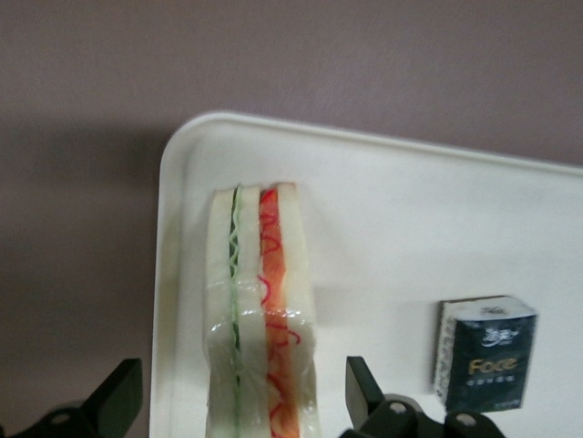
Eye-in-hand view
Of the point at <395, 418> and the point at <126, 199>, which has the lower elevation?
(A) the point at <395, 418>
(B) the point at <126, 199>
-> B
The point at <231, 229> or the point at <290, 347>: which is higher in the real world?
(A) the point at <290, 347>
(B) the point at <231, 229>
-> A
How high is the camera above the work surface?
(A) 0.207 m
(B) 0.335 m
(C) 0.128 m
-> A
